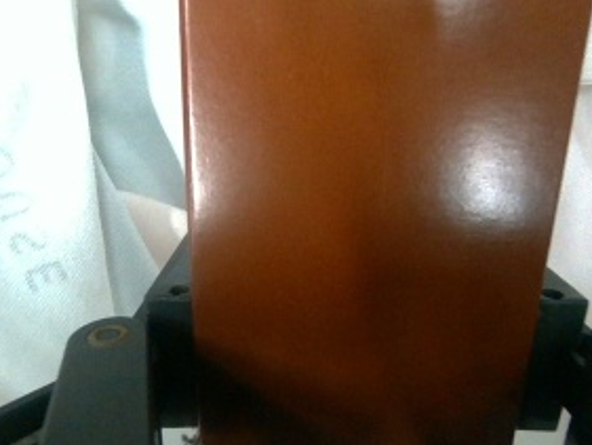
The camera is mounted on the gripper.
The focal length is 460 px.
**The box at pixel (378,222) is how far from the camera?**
0.068 meters.

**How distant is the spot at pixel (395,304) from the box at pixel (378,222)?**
0.014 meters.

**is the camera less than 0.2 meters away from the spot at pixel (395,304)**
Yes.

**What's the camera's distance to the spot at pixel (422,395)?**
0.075 meters.

